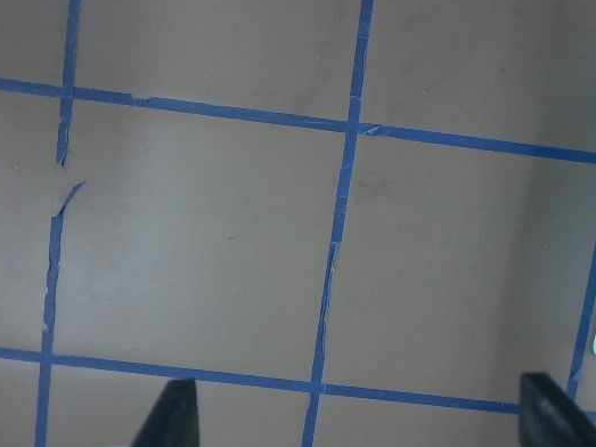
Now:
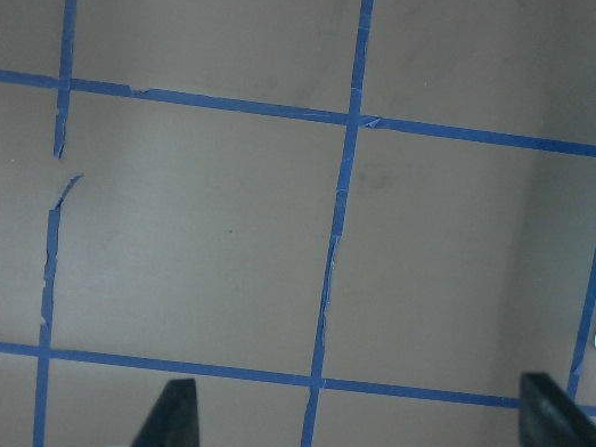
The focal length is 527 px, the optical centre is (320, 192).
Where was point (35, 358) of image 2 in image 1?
[37, 364]
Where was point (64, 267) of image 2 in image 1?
[66, 273]
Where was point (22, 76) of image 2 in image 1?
[25, 85]
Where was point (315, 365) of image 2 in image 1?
[315, 371]
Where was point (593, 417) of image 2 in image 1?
[592, 419]
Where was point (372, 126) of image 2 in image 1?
[371, 133]
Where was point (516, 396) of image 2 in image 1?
[516, 401]
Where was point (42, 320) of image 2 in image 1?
[44, 327]
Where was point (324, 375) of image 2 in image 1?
[324, 381]
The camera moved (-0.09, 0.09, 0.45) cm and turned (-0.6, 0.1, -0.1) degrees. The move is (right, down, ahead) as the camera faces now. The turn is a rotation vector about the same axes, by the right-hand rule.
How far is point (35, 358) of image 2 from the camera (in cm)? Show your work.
Same point in image 1: (37, 364)
Lens distortion: small
Without the rotation = (37, 364) rotated by (0.6, -0.1, 0.1) degrees = (36, 358)
Disparity in x = 36 - 35 = 1 px, too small to triangulate
Depth ≈ 47.4 cm
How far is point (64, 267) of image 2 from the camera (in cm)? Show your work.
Same point in image 1: (66, 273)
Lens distortion: small
Without the rotation = (66, 273) rotated by (0.6, -0.1, 0.1) degrees = (65, 267)
Disparity in x = 65 - 64 = 1 px, too small to triangulate
Depth ≈ 46.4 cm
